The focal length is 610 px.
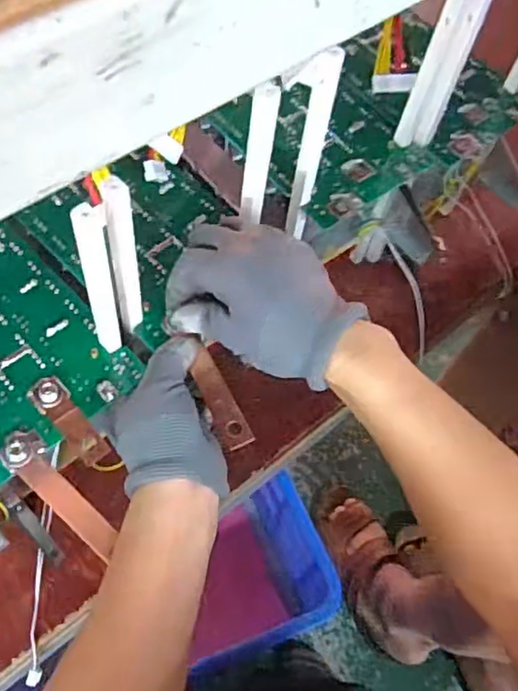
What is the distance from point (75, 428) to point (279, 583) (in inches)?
24.86

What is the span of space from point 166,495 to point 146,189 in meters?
0.262

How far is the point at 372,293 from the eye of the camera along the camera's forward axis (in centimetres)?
66.4

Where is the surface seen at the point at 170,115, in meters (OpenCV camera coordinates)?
(-0.023, -0.056, 0.157)

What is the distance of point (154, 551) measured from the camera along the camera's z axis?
13.70 inches

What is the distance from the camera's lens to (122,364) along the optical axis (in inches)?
16.55

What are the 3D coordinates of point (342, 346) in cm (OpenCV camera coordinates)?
(4.7, 0.2, 35.9)

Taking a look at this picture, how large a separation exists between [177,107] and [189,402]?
0.258m

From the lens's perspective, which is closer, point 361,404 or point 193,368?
point 361,404

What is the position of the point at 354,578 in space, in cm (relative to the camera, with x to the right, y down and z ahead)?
(14.0, 34.8, 89.3)

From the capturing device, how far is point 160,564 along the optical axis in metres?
0.348

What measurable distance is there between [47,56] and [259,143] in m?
0.305

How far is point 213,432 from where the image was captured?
404 millimetres

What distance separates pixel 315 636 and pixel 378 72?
0.768 m

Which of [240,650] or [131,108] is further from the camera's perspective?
[240,650]

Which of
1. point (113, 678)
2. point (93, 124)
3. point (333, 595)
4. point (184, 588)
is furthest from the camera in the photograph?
point (333, 595)

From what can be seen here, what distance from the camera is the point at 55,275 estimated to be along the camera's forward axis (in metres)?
0.453

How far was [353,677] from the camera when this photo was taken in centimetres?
89.1

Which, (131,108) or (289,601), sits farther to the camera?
(289,601)

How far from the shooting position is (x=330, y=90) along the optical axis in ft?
1.426

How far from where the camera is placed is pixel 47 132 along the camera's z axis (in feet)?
0.444

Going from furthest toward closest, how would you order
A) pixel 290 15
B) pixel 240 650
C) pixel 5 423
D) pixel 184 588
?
1. pixel 240 650
2. pixel 5 423
3. pixel 184 588
4. pixel 290 15

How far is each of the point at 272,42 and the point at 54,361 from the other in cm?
30.2
